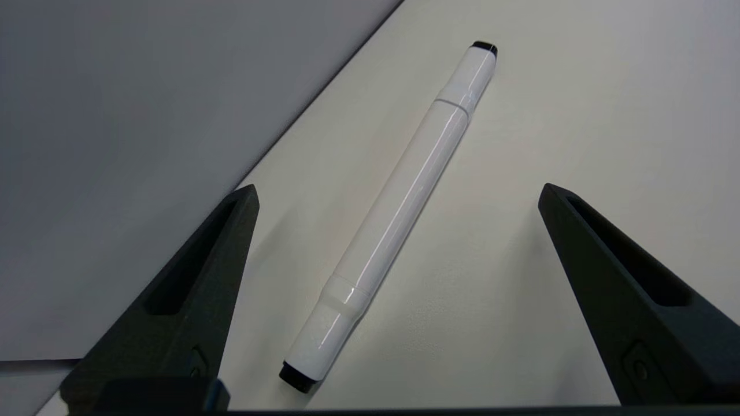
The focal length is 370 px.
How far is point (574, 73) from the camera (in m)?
0.17
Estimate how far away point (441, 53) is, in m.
0.18
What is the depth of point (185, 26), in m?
0.11
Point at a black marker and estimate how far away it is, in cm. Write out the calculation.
Location: (399, 214)
Edges: (293, 387), (492, 44)
Size in the image = √((492 − 293)² + (387 − 44)²) = 397 px
Real size ≈ 15.8 cm
Depth = focal length × real size ÷ size in the image = 370 × 15.8 ÷ 397 = 14.7 cm
